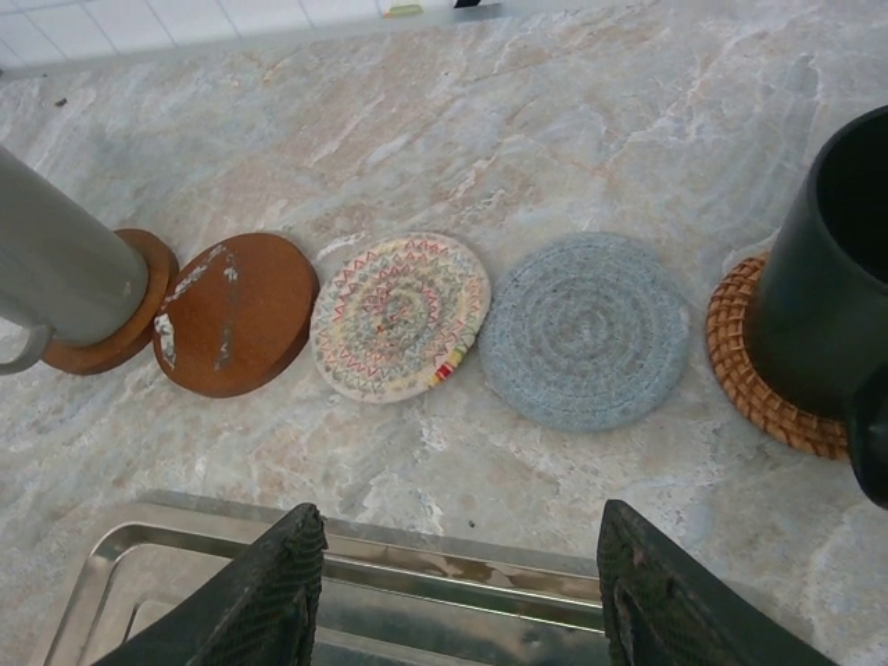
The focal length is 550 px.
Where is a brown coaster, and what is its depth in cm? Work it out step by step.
Pixel: (236, 312)
Edges: (172, 380), (300, 252)
Size in the image = sqrt((300 - 172)^2 + (380 - 252)^2) = 181 px
Physical size ≈ 10.6 cm
Depth = focal length * physical size / size in the image = 550 * 10.6 / 181 = 32.2 cm
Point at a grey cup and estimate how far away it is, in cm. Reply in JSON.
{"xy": [56, 264], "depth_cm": 29.6}
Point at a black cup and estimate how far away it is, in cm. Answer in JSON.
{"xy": [833, 305], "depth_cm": 17.0}
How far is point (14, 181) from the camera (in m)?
0.276
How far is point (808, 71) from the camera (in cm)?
31.1
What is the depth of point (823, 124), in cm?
29.4
